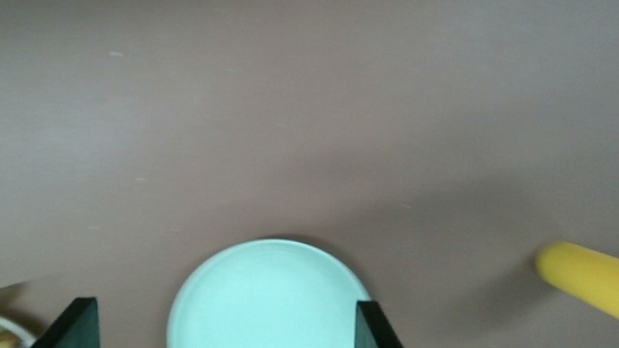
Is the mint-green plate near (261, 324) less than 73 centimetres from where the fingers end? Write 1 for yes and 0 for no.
1
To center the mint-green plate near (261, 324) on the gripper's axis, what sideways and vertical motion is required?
1.4 centimetres right, then 14.7 centimetres down
